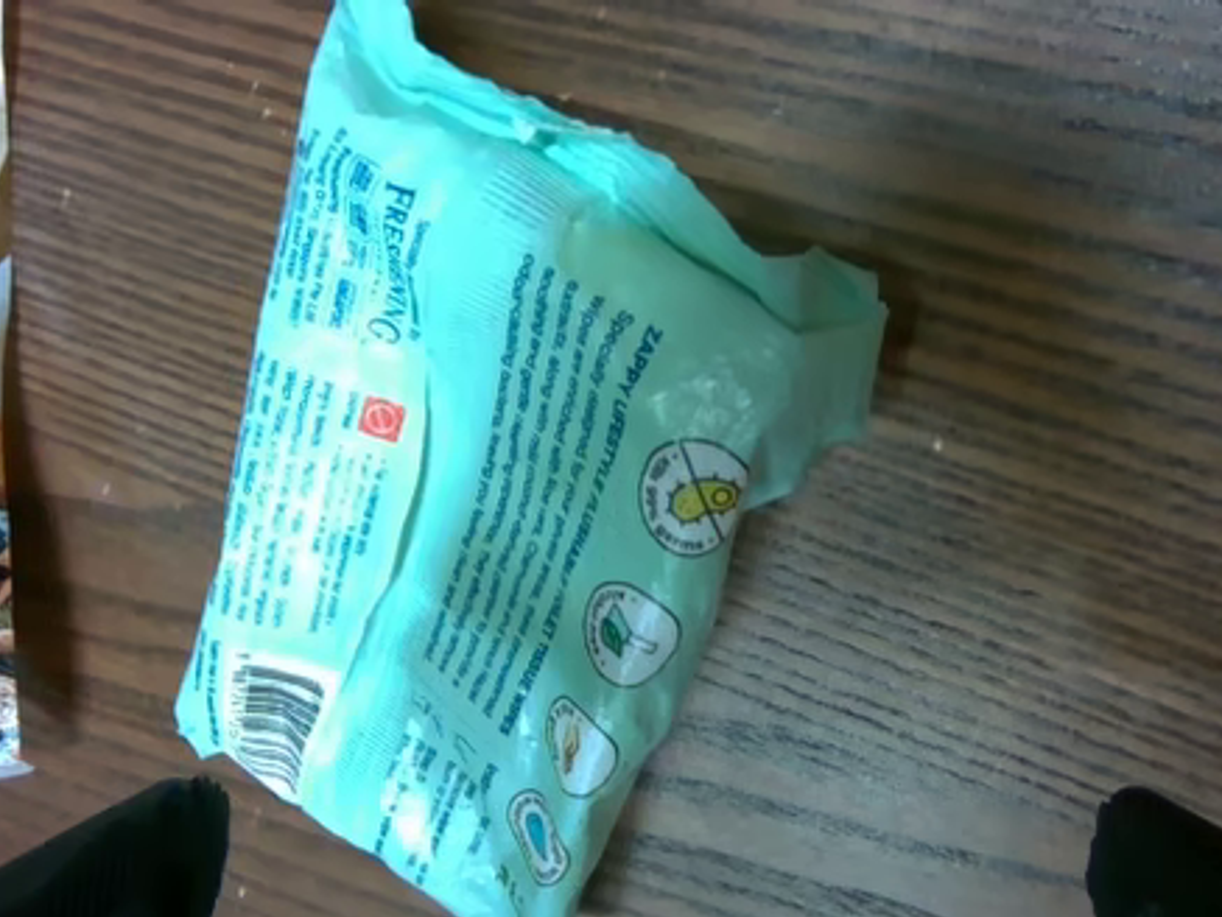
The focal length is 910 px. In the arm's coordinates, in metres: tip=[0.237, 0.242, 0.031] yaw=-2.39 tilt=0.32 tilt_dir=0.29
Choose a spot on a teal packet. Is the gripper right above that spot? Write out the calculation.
Teal packet: pixel (555, 378)
Where the gripper would land: (743, 667)
Error right in the picture ≈ -0.015 m
Error up in the picture ≈ 0.045 m
Picture right, in the arm's axes = (cos(yaw), sin(yaw)) = (cos(-2.39), sin(-2.39)) = (-0.731, -0.683)
Picture up, in the arm's axes = (-sin(yaw), cos(yaw)) = (0.683, -0.731)
Move = error right × picture right + error up × picture up = -0.015 × (-0.731, -0.683) + 0.045 × (0.683, -0.731) = (0.042, -0.023) m
Goal = tip + move = (0.237, 0.242) + (0.042, -0.023) = (0.279, 0.219) m
Length of the move = √(0.042² + (-0.023)²) = 0.048 m
Lined up (within 0.02 m)? 0.048 ≥ 0.02, so no
